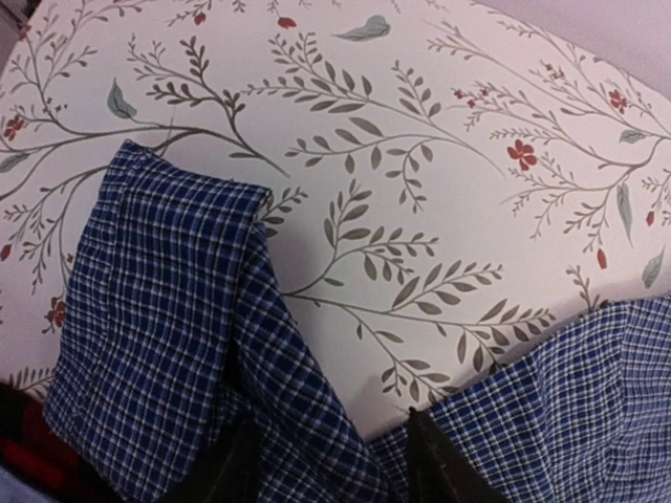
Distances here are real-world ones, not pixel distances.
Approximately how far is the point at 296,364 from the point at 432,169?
0.094 m

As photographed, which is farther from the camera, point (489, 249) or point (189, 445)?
point (489, 249)

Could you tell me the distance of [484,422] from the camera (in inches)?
4.88

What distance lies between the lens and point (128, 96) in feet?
0.450

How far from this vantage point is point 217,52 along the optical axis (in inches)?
5.56

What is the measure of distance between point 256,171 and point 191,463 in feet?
0.351

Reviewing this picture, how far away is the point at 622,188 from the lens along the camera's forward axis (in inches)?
5.71

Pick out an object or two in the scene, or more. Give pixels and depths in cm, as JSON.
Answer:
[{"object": "floral tablecloth", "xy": [419, 157], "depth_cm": 14.0}]

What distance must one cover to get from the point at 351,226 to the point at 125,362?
9.6cm

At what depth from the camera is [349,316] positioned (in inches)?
5.21

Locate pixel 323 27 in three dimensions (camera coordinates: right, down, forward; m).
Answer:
(-0.004, -0.102, 0.145)

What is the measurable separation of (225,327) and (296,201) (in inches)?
2.32

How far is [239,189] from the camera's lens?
102mm

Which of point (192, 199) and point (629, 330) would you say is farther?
point (629, 330)

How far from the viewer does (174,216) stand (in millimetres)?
100

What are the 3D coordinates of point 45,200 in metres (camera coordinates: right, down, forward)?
(-0.135, -0.022, 0.131)

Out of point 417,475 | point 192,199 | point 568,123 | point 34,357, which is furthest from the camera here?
point 568,123

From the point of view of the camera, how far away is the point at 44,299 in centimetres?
12.6
